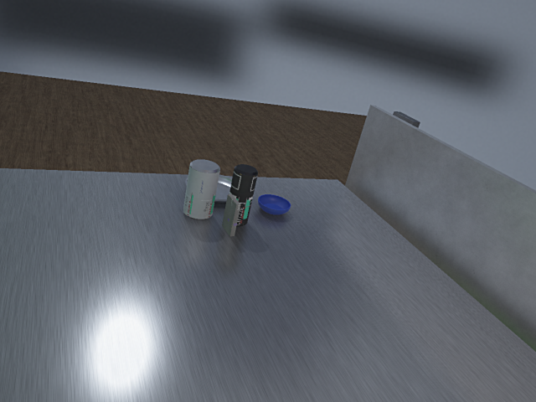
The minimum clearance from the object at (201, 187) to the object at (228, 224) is 36mm.
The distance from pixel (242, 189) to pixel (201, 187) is 88mm.
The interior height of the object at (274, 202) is 20mm.
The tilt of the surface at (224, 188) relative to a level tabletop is 2°.
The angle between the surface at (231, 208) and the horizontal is 89°.
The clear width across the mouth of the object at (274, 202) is 79mm.
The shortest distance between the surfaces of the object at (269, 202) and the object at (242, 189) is 57mm.
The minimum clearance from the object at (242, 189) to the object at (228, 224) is 7mm.
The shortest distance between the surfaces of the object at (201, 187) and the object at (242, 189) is 29mm.
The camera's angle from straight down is 65°.
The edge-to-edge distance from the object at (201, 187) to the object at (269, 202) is 121mm.
